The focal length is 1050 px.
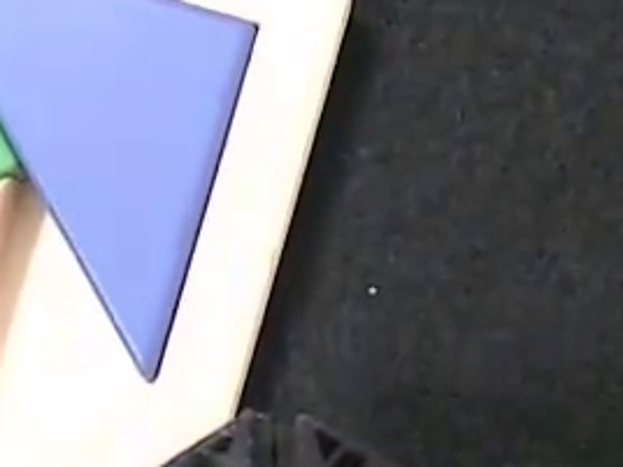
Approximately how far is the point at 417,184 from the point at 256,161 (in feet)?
0.075

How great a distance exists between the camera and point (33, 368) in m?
0.141

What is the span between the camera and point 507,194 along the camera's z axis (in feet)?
0.483

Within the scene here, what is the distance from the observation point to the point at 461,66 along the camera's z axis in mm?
149

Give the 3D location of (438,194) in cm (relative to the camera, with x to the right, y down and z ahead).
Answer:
(1.8, -0.5, 14.7)

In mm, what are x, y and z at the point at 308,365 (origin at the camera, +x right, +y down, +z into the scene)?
(0, 18, 144)

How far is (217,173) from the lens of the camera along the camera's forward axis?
141 millimetres

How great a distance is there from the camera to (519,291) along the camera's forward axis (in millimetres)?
146

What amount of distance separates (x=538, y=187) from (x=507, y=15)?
2.4cm

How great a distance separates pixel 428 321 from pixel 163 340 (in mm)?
36

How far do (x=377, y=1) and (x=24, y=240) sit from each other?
0.058 metres

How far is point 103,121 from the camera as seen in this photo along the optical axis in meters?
0.141

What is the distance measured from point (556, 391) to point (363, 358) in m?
0.027

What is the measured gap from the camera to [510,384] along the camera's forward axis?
0.144 meters

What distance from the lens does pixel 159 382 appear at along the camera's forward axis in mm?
139

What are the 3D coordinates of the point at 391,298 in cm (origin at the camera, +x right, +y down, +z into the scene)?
(1.1, 0.9, 14.5)

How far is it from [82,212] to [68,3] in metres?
0.028

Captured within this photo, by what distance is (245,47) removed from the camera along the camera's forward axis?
0.468ft
